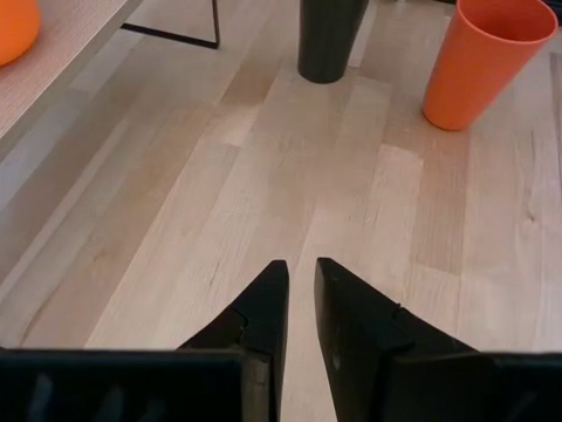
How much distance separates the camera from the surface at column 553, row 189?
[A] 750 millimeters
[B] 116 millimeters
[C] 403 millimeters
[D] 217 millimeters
C
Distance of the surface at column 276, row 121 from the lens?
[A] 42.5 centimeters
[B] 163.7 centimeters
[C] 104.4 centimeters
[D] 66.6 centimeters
A
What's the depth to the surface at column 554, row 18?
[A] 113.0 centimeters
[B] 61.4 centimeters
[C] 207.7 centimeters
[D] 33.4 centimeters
D
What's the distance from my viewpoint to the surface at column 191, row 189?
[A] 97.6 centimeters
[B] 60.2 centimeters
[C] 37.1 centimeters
C
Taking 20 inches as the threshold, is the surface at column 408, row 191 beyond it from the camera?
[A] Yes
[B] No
B
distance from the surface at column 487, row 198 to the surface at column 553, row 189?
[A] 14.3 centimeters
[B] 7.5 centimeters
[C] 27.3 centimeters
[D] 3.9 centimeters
B
